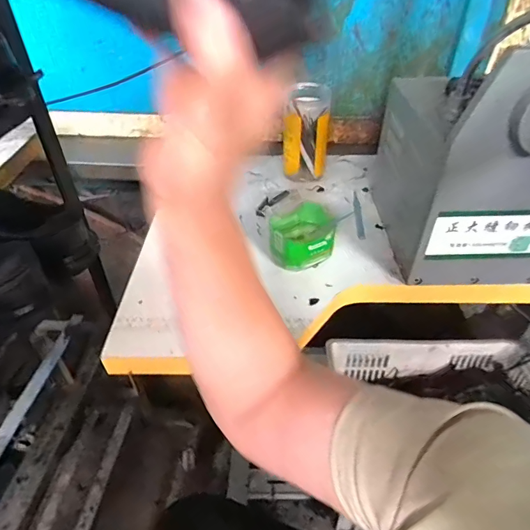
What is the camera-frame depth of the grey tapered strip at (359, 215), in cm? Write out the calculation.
Edges: (354, 191), (361, 239)
Real span parallel to the image plane: about 8.9 cm
Span in the image = sqrt((361 - 354)^2 + (239 - 191)^2) = 49 px
Focal length: about 390 px
Distance from the camera = focal length * real span / span in the image = 390 * 8.9 / 49 = 70.8 cm
